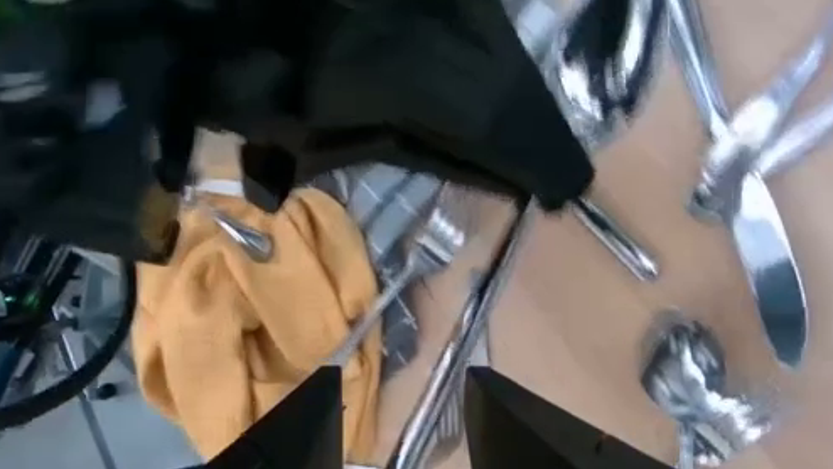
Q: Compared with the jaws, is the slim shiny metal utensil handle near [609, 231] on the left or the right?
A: Right.
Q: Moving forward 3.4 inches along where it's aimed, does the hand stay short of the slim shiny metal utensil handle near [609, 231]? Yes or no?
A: Yes.
